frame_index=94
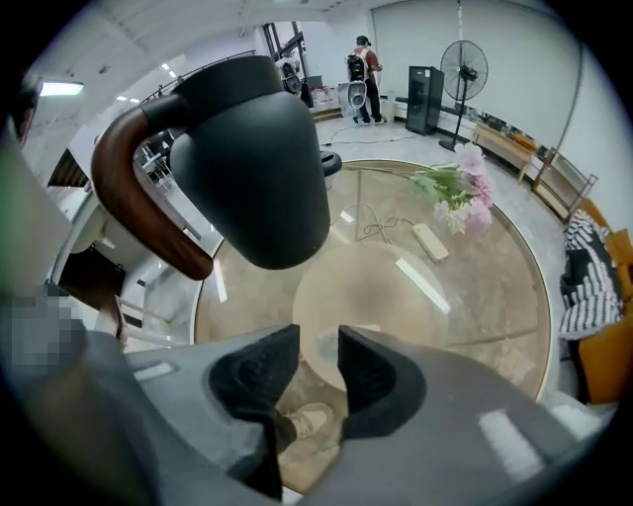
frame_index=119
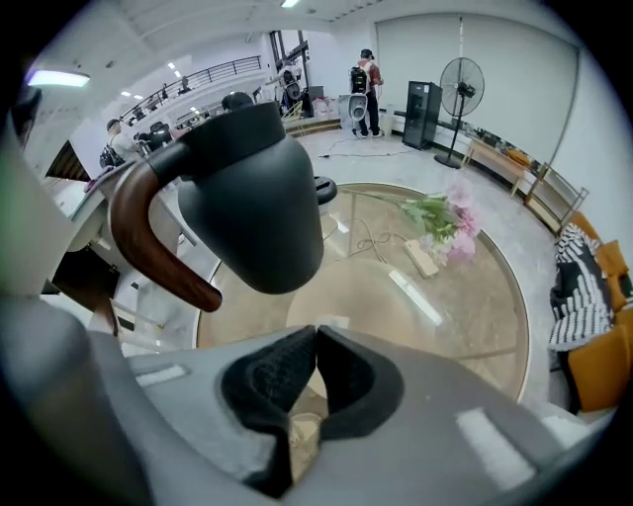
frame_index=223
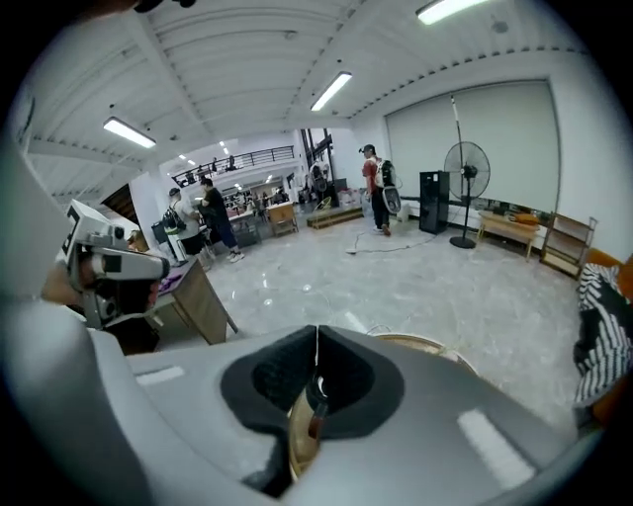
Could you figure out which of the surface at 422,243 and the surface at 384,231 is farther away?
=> the surface at 384,231
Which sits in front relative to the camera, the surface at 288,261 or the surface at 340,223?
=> the surface at 288,261
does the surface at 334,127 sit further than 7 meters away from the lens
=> no
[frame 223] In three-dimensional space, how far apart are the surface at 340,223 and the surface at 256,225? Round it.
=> ~2.2 meters
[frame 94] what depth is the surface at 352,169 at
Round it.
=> ~0.3 meters
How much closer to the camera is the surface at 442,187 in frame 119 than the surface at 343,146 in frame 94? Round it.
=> 0.4 meters
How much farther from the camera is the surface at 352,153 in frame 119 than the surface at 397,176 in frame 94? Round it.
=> 1.5 meters
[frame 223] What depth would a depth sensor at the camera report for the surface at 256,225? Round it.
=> ~3.8 meters
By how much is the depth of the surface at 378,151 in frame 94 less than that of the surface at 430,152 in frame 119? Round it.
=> 0.4 meters
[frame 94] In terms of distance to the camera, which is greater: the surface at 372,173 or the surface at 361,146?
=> the surface at 361,146
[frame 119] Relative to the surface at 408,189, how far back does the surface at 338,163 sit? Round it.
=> ~1.2 meters
